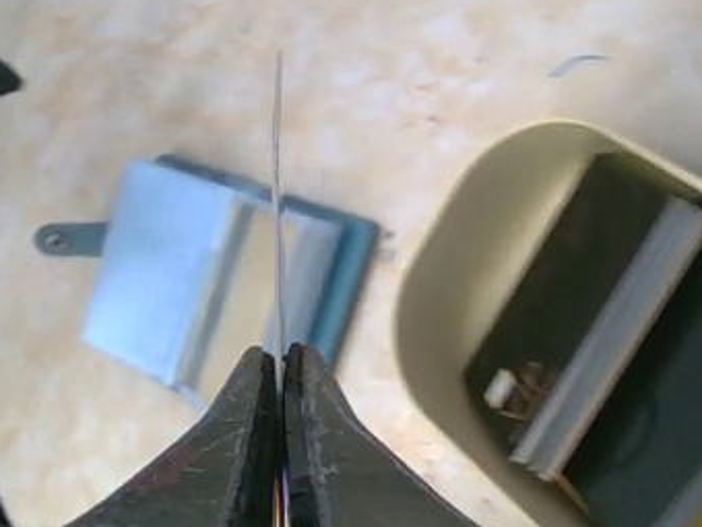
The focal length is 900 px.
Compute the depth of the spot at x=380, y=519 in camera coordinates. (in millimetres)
About 80 mm
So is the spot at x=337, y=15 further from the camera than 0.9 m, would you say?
No
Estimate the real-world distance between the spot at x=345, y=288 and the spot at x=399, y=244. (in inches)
About 1.1 in
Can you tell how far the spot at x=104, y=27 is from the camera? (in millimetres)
About 531 mm
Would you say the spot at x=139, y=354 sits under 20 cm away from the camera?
No
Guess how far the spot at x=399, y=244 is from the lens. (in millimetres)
About 347 mm
